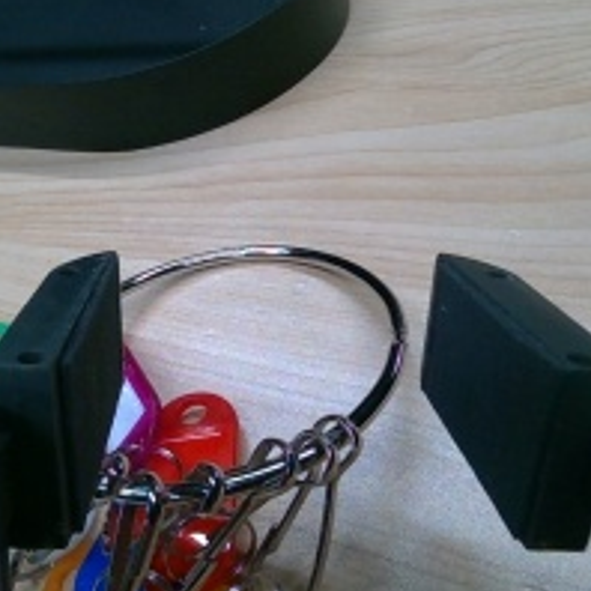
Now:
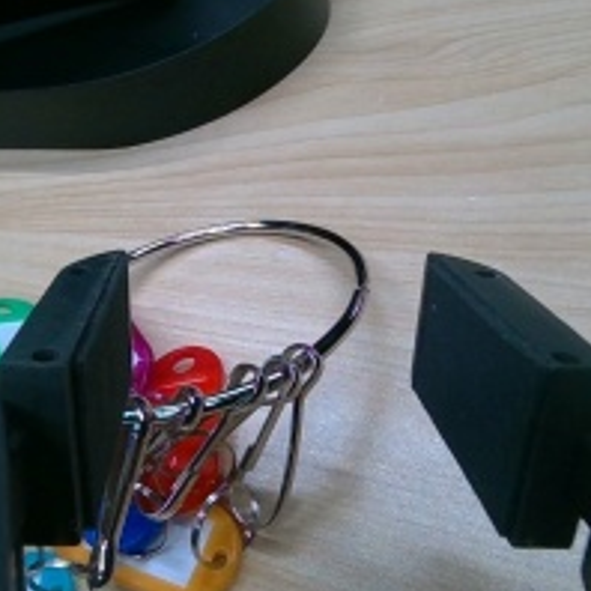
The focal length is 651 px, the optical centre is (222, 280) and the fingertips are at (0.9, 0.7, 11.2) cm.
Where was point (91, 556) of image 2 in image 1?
out of view
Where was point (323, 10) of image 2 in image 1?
[343, 6]
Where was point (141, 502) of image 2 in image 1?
out of view
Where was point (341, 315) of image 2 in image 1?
[378, 375]
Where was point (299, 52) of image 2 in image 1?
[318, 52]
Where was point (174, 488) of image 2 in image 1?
[189, 578]
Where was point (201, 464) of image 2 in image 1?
[219, 549]
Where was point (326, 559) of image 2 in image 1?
out of view
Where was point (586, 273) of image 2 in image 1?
out of view
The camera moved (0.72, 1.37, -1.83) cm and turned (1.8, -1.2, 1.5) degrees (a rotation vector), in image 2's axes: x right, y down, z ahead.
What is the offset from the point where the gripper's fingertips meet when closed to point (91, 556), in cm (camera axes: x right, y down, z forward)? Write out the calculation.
In image 1: out of view, so can't triangulate
Estimated depth ≈ 12.7 cm
Right of the camera = (x - centre x) · depth / focal length = (91 - 222) · 12.7 / 651 = -2.6 cm
Down from the camera = (y - centre y) · depth / focal length = (556 - 280) · 12.7 / 651 = 5.4 cm
From the fingertips = (right, down, depth) - fingertips = (-2.6, 5.4, 12.7) - (0.9, 0.7, 11.2) = (-3.5, 4.7, 1.5) cm
Between the fingers? no
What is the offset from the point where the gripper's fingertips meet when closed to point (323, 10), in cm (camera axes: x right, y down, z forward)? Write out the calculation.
In image 1: (343, 6)
Lens distortion: small
Without the rotation = (343, 6) rotated by (-1.8, 1.2, -1.5) degrees = (349, 26)
Shift in x = 349 - 323 = 26 px
Pixels from centre = 349 - 222 = 127 px
Depth = (focal length · move right - pixels from centre · move ahead) / shift = (651 · 0.72 - 127 · (-1.83)) / 26 = (468.72 - (-232.41)) / 26 = 701.13 / 26 = 27.0 cm
Right of the camera = (x - centre x) · depth / focal length = (323 - 222) · 27.0 / 651 = 4.2 cm
Down from the camera = (y - centre y) · depth / focal length = (10 - 280) · 27.0 / 651 = -11.2 cm
From the fingertips = (right, down, depth) - fingertips = (4.2, -11.2, 27.0) - (0.9, 0.7, 11.2) = (3.3, -11.9, 15.8) cm
Between the fingers? no
